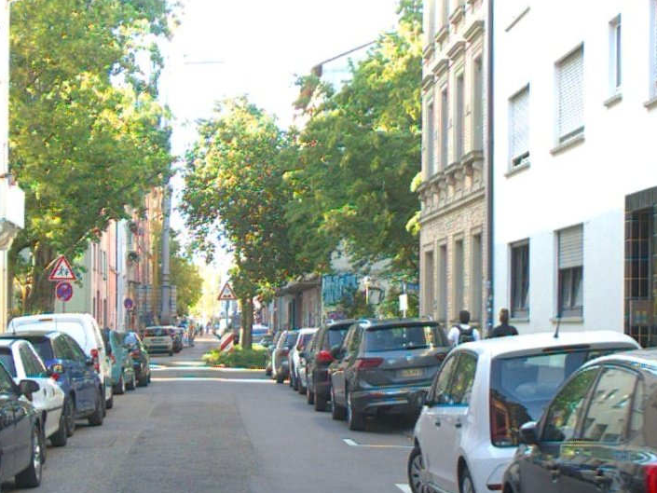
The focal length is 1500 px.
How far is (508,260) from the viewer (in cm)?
2993

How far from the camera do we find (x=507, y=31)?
3026 cm

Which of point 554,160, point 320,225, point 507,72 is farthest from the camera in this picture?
point 320,225

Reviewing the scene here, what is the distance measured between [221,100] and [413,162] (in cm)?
1548

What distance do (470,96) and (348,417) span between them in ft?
36.2

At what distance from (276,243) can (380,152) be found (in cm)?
1062

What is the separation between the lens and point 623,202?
21.8 m

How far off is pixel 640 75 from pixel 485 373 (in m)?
10.6

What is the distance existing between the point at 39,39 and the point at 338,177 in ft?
34.6

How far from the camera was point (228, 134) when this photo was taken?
60400mm

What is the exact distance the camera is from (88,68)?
185 ft

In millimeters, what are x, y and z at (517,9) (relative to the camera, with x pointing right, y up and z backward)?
(3675, 4390, -29902)

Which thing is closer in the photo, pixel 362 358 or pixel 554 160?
pixel 362 358

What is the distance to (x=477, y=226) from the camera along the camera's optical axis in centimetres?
3347

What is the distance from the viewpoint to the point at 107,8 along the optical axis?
164ft

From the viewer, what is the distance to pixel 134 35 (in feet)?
191

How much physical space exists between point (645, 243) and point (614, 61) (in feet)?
9.40

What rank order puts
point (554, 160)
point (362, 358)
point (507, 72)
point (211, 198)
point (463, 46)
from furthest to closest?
1. point (211, 198)
2. point (463, 46)
3. point (507, 72)
4. point (554, 160)
5. point (362, 358)

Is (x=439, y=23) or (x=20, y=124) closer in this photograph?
(x=439, y=23)

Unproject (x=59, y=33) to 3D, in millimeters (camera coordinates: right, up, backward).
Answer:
(-9383, 7087, -52386)

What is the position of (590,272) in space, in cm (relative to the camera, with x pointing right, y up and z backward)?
(405, -39, -2363)

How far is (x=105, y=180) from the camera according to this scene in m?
51.3
